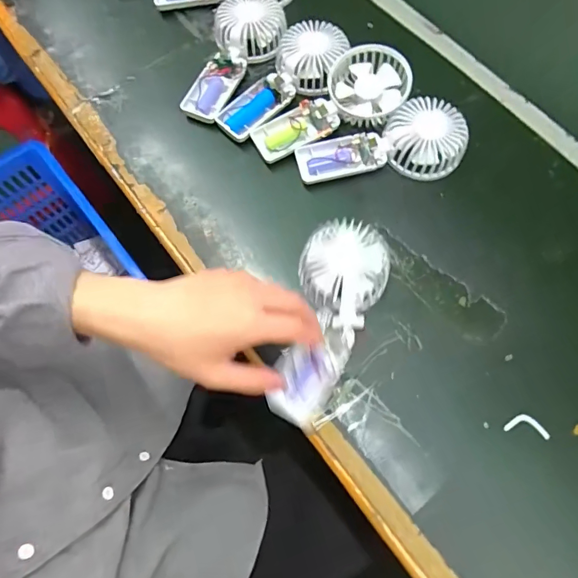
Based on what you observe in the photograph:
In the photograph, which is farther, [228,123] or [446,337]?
[228,123]

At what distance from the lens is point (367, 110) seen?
1.558 feet

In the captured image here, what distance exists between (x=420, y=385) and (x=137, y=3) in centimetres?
58.9

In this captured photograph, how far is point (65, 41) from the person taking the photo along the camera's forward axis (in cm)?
56.2

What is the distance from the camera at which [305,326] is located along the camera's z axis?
33.8cm

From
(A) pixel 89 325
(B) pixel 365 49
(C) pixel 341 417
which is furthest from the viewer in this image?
(B) pixel 365 49

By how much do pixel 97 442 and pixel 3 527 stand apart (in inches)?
3.73

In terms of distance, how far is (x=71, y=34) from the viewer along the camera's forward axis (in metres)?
0.564

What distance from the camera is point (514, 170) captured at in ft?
1.436

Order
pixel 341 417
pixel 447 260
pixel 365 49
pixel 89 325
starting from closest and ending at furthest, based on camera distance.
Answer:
pixel 89 325 < pixel 341 417 < pixel 447 260 < pixel 365 49

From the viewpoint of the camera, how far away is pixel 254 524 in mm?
430

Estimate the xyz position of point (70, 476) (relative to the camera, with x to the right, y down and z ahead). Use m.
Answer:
(-0.193, 0.166, 0.369)

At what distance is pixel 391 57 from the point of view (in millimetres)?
473

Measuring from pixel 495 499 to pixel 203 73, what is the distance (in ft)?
1.762

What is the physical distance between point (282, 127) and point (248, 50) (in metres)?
0.117

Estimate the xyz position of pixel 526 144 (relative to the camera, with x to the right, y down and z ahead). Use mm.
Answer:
(258, -157, 452)

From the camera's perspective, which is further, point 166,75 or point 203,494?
point 166,75

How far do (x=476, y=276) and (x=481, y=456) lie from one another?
169 millimetres

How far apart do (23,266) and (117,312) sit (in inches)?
3.07

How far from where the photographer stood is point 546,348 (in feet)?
1.292

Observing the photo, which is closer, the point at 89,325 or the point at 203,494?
the point at 89,325

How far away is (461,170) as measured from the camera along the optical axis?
458 millimetres

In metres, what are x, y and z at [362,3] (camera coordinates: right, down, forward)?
(0.094, -0.366, 0.534)
